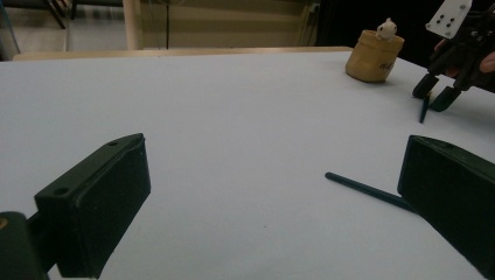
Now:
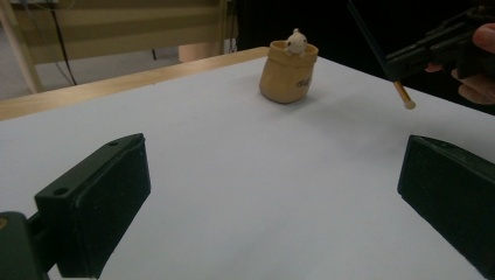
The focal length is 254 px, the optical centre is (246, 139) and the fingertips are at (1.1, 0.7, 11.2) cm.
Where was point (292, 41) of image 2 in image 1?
[384, 27]
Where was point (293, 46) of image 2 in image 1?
[384, 31]
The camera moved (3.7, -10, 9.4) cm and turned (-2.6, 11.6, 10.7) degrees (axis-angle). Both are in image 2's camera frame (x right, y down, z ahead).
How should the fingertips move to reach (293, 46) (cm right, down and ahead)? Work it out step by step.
Match in image 1: (384, 31)
Lens distortion: small
Without the rotation = (384, 31) rotated by (2.6, -11.6, -10.7) degrees = (304, 8)
Shift in y = 8 - 46 = -38 px
Pixels from centre = 8 - 139 = -131 px
Depth = (focal length * move down - pixels from centre * move ahead) / shift = (254 * (-10) - (-131) * 9.4) / (-38) = (-2540 - (-1231.4)) / (-38) = -1308.6 / (-38) = 34.4 cm
Right of the camera ≈ 6.5 cm
Down from the camera ≈ -12.8 cm
From the fingertips = (right, down, depth) - fingertips = (6.5, -12.8, 34.4) - (1.1, 0.7, 11.2) = (5.4, -13.5, 23.2) cm
Between the fingers? no
